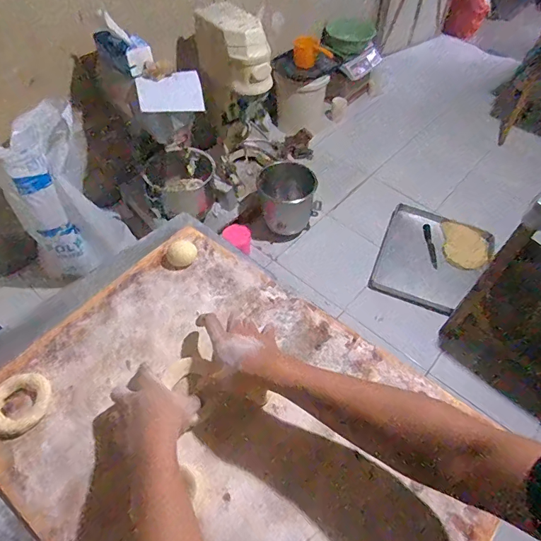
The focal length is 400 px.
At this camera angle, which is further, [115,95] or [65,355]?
[115,95]

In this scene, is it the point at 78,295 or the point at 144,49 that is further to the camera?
the point at 78,295

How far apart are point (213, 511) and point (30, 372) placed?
31.6 centimetres

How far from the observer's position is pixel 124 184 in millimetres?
1715

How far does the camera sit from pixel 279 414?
1.781 feet

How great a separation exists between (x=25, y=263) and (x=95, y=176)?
518mm

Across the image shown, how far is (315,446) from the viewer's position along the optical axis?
520 millimetres

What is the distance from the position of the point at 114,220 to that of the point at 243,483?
1.504 meters

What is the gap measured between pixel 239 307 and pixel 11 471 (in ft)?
1.140

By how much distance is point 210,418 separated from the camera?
540mm

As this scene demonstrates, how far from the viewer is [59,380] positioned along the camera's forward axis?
22.77 inches

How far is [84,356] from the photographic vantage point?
0.602m

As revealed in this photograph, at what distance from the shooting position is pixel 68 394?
570 mm

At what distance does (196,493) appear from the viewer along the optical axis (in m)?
0.486

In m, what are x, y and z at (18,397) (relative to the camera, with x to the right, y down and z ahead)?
(-0.335, 0.168, 0.558)

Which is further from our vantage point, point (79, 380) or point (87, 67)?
point (87, 67)

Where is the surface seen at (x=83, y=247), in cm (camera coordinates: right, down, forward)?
(-78.0, -9.7, 171.8)

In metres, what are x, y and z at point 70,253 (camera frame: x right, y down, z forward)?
(-0.830, -0.073, 1.710)

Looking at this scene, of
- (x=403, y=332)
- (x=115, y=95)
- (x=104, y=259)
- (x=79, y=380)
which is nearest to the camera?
(x=79, y=380)

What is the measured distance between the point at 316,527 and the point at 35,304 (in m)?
1.874

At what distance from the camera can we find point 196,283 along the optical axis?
0.672 metres

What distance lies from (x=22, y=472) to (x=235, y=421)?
0.261 meters

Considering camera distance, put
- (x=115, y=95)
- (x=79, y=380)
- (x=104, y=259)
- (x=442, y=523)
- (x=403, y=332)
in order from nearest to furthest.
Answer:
1. (x=442, y=523)
2. (x=79, y=380)
3. (x=403, y=332)
4. (x=115, y=95)
5. (x=104, y=259)
